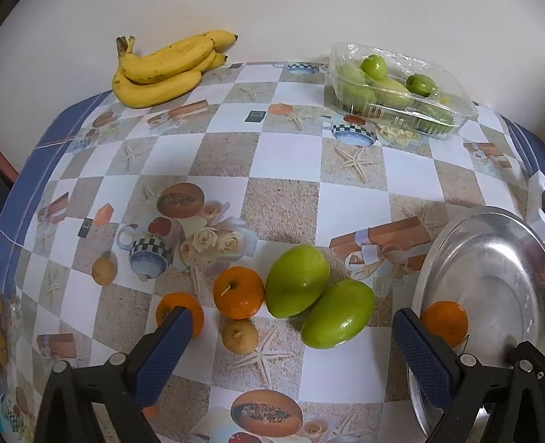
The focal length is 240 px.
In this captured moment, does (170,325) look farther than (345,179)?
No

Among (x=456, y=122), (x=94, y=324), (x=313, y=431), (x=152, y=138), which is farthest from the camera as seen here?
(x=152, y=138)

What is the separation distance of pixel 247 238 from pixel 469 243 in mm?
210

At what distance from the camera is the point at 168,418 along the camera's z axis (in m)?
0.133

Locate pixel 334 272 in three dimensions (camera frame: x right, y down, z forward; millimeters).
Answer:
(48, 40, 182)

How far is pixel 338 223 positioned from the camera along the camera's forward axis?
199 mm

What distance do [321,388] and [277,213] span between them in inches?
5.81

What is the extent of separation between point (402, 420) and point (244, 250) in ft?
0.643

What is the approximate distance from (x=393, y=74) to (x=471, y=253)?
276mm

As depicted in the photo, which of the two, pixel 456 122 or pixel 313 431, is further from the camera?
pixel 456 122

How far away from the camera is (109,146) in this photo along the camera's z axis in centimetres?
28.6

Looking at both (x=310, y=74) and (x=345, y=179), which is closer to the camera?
(x=345, y=179)

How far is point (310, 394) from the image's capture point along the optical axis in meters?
0.140

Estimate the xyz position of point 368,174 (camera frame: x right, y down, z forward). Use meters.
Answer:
(0.094, -0.048, 0.220)

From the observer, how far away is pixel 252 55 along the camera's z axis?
344 millimetres

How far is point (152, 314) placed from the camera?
0.581ft

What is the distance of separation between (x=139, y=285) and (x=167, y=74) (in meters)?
0.297

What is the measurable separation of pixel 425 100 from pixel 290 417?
0.329 meters

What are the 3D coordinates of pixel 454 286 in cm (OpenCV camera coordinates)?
(15.9, 5.5, 16.0)

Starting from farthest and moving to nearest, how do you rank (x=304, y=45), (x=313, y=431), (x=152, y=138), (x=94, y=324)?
(x=304, y=45) → (x=152, y=138) → (x=94, y=324) → (x=313, y=431)

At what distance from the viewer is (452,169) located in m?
0.219

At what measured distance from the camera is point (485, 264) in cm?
16.4

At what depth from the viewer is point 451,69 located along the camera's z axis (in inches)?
10.40
